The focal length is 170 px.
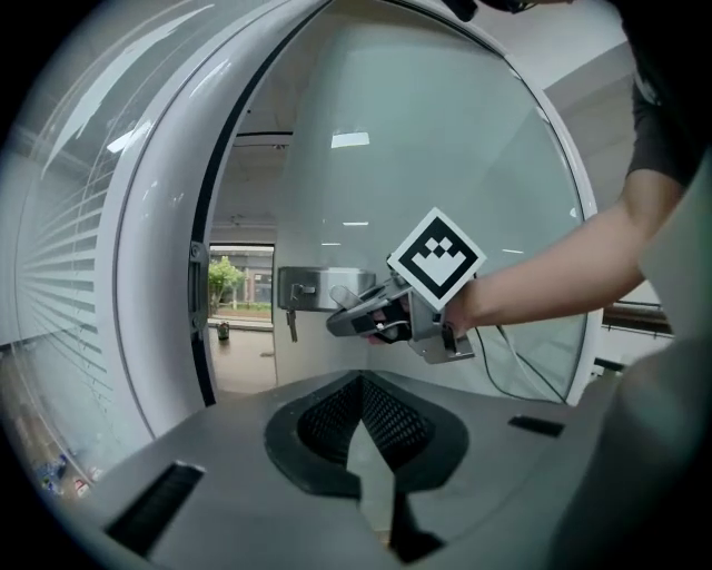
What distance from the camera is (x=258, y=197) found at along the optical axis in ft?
9.459

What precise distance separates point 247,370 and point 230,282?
253.2 cm

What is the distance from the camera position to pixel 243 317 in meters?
3.361

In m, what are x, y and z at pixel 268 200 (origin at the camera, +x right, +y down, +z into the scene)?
(-1.784, -1.703, 2.926)

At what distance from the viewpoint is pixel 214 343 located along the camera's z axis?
7.066 ft

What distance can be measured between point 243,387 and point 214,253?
3.391m

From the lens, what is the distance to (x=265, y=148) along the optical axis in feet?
7.481

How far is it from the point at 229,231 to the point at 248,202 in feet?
2.577

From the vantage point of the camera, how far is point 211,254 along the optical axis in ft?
10.354

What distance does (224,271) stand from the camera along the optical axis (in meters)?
3.234

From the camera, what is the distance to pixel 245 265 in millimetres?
3322

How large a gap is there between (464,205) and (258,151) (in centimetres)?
350.0

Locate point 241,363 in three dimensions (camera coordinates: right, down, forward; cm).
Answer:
(-144.9, 97.4, 175.0)

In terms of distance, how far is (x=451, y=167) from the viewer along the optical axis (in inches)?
29.57

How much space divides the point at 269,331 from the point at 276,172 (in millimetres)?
3330

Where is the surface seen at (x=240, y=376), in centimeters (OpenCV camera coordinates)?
(-126.0, 98.2, 146.5)

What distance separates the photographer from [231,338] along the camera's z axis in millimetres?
2474
